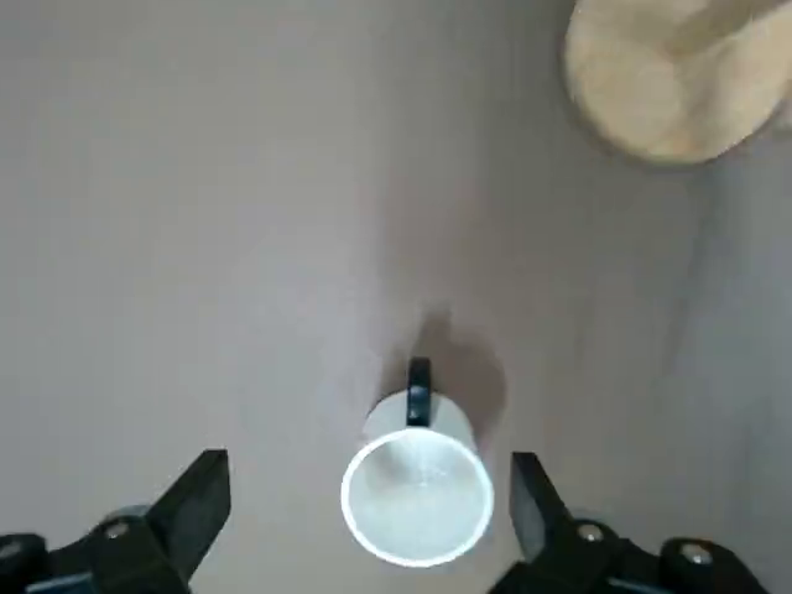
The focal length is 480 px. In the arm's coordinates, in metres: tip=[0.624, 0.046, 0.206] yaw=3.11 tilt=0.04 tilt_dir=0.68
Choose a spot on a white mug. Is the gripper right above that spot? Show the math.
White mug: pixel (418, 493)
Going straight down, the gripper lands at: (399, 330)
Offset right in the picture ~ 0.015 m
Offset up in the picture ~ -0.118 m
Picture right, in the arm's axes = (cos(yaw), sin(yaw)) = (cos(3.11), sin(3.11)) = (-1.000, 0.032)
Picture up, in the arm's axes = (-sin(yaw), cos(yaw)) = (-0.032, -1.000)
Move = offset right * picture right + offset up * picture up = 0.015 * (-1.000, 0.032) + (-0.118) * (-0.032, -1.000) = (-0.011, 0.118) m
Target = tip + move = (0.624, 0.046) + (-0.011, 0.118) = (0.613, 0.164) m
Length of the move = sqrt((-0.011)**2 + 0.118**2) = 0.119 m
Lined up (within 0.02 m)? 0.119 >= 0.02, so no
